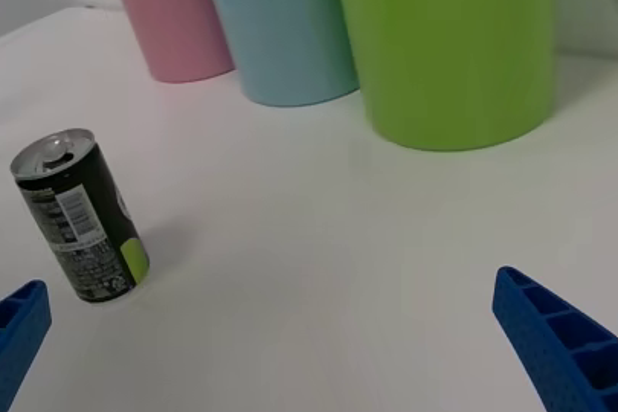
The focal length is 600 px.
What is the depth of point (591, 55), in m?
0.512
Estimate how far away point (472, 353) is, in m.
0.290
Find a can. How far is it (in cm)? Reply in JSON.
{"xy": [69, 186], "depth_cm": 34.4}
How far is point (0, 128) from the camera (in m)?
0.691
